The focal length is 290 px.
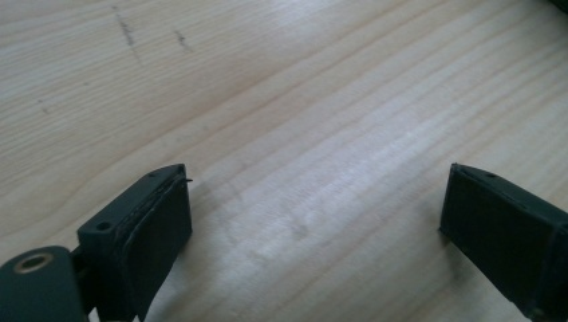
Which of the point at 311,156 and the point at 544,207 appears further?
the point at 311,156

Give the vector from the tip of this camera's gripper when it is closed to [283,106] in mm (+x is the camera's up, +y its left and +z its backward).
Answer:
(28, 10, -5)

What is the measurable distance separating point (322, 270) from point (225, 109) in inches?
2.77

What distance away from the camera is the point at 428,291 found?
0.089 meters

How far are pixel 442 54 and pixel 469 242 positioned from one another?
0.088 metres

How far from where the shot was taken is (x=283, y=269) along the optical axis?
93 millimetres

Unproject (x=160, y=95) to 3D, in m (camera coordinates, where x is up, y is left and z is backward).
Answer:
(0.027, 0.051, -0.120)

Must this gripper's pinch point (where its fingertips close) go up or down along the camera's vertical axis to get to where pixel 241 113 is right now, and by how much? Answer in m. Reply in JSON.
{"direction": "up", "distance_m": 0.025}

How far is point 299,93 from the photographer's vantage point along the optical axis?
120mm

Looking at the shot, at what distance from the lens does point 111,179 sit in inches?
4.15

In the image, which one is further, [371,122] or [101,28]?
[101,28]

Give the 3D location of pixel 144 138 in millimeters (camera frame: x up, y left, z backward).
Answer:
(8, 54, -112)

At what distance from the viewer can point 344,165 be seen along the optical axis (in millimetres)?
106

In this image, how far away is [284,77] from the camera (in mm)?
123

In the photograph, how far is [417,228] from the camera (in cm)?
9.6

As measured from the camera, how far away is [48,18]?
0.458 feet

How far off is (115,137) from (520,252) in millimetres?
130

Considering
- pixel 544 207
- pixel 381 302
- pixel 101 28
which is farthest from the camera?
pixel 101 28

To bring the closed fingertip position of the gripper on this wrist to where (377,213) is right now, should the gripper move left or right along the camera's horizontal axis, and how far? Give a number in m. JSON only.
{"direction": "right", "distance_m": 0.021}

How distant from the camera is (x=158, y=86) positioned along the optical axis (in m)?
0.122

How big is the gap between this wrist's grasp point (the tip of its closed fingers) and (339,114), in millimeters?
28

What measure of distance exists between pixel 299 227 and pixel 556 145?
0.102m

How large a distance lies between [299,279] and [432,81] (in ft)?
0.315

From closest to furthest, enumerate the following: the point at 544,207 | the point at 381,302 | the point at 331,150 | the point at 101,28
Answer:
the point at 544,207, the point at 381,302, the point at 331,150, the point at 101,28

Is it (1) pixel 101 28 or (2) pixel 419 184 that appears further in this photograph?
(1) pixel 101 28

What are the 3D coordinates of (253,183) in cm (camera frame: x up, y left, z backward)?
(-0.8, 1.0, -10.4)

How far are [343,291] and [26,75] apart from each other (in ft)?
0.513
